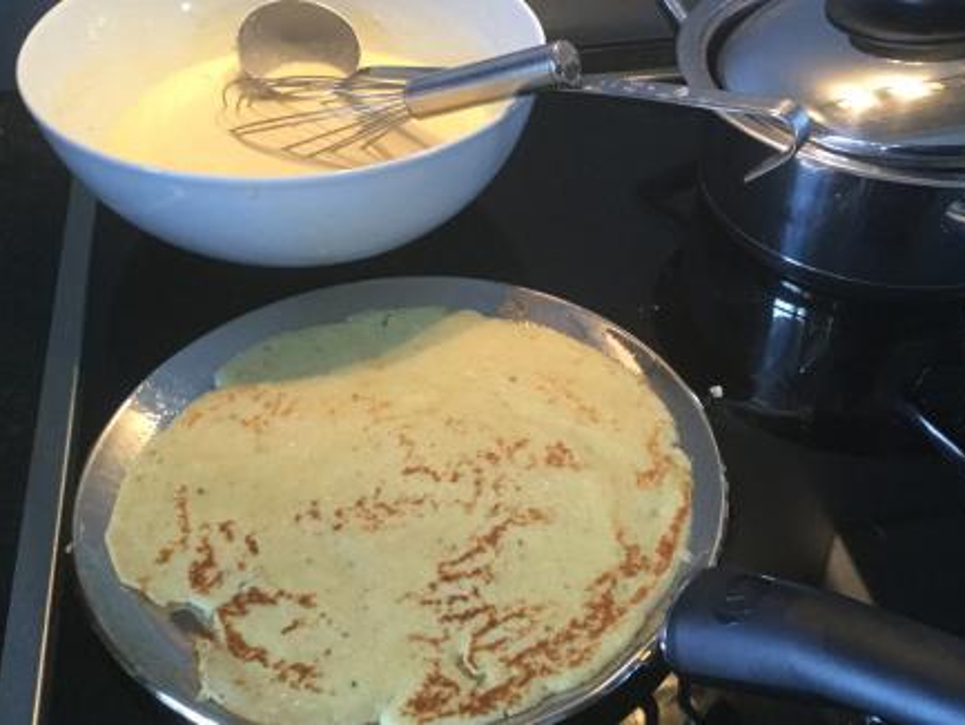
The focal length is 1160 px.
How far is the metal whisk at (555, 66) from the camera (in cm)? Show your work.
Endpoints: (250, 95), (798, 106)
Real size ≈ 37.6 cm
Size in pixels = √((798 − 250)² + (106 − 95)²) = 548 px
Distance = focal length × real size / size in pixels = 1160 × 37.6 / 548 = 79.6 cm
